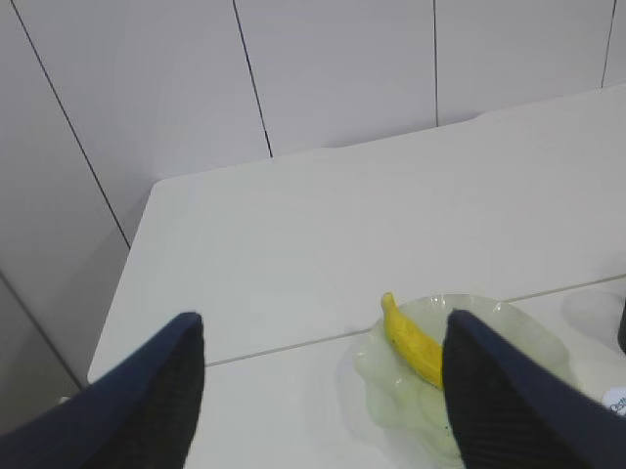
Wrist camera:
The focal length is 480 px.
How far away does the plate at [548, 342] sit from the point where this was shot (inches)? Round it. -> 20 inches
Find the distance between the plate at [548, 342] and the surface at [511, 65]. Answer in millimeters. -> 766 millimeters
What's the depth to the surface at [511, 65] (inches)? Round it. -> 43 inches
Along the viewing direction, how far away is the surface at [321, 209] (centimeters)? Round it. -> 92 centimeters
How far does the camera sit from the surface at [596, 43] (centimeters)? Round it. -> 108 centimeters
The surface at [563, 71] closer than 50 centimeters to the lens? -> no
